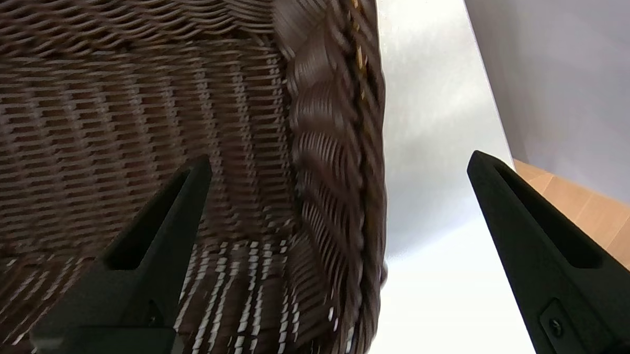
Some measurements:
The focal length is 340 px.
Input: So which is further, the point at (74,109) or the point at (515,186)?
Output: the point at (74,109)
Input: Depth to the point at (151,223), please.
Output: 9.1 centimetres
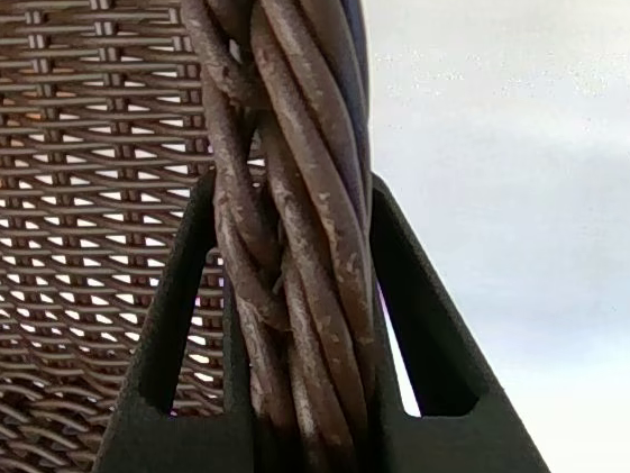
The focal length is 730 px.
Input: So which is further, the point at (624,107) or the point at (513,323)?
Output: the point at (513,323)
Input: Depth to the point at (501,0), please.
Output: 32.3 centimetres
